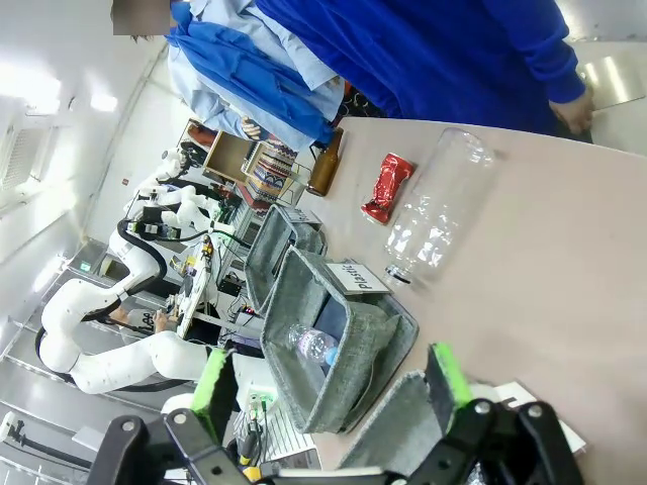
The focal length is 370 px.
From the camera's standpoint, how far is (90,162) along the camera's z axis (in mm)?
3781

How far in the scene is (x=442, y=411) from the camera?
11.0 centimetres

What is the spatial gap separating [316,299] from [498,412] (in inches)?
25.03

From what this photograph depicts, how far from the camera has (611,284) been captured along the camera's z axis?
26.9cm

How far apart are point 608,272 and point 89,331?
467.7 centimetres

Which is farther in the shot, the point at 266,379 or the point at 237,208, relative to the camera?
the point at 237,208

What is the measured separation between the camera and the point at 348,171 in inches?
34.13

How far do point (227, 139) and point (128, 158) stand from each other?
3.27 meters

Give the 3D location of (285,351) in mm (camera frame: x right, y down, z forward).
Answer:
(-77, 203, 711)

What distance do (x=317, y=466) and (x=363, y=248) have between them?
19.53 inches

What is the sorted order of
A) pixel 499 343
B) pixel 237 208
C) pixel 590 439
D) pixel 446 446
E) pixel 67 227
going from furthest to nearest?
pixel 67 227 > pixel 237 208 > pixel 499 343 > pixel 590 439 > pixel 446 446

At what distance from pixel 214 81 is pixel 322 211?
56.9cm

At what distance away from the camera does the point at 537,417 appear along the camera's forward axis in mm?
85

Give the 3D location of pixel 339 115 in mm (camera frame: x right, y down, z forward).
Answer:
(49, -434, 1136)

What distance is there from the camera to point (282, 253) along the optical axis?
3.392 ft

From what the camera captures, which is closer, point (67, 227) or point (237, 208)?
point (237, 208)

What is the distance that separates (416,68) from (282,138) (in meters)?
0.64

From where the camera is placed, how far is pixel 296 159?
2441 millimetres

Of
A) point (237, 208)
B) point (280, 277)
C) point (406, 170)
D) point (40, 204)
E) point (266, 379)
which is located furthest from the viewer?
point (40, 204)

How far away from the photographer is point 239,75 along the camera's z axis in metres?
1.01

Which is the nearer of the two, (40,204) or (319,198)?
(319,198)

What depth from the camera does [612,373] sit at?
239 millimetres

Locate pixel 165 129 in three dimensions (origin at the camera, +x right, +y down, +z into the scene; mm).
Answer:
(-2426, -1829, 5049)
